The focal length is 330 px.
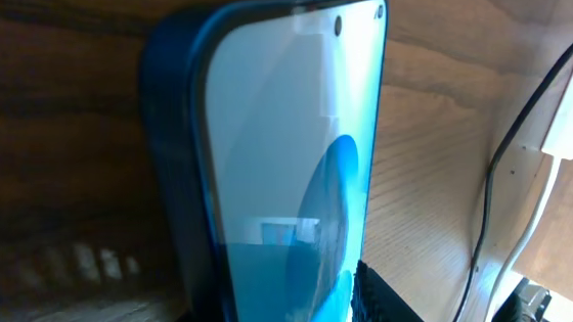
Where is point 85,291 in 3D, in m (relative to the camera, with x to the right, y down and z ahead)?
(-0.041, 0.027, 0.068)

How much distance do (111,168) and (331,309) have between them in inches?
3.26

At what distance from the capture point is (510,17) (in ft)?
0.514

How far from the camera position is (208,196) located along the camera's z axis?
63 mm

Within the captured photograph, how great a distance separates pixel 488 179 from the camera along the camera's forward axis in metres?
0.226

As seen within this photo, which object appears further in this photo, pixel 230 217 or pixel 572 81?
pixel 572 81

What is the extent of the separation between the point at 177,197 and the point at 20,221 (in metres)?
0.025

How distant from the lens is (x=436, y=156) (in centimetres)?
15.9

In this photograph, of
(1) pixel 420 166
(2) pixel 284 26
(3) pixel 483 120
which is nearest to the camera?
(2) pixel 284 26

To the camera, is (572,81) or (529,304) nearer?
(572,81)

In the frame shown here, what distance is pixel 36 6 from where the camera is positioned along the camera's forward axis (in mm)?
48

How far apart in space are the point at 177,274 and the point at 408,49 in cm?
9.9

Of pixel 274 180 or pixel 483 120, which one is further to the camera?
pixel 483 120

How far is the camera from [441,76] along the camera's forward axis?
5.23 inches

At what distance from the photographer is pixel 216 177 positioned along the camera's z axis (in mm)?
63

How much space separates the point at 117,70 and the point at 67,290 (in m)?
0.044

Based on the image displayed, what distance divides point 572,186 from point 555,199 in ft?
0.436

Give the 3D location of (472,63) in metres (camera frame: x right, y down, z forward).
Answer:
(0.084, -0.044, 0.148)

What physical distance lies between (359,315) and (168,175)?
0.061 metres

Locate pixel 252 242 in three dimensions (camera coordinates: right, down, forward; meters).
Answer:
(-0.008, 0.018, 0.075)

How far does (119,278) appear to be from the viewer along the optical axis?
0.235 feet

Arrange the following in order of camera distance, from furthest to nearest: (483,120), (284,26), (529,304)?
(529,304)
(483,120)
(284,26)

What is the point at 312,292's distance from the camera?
0.099 metres
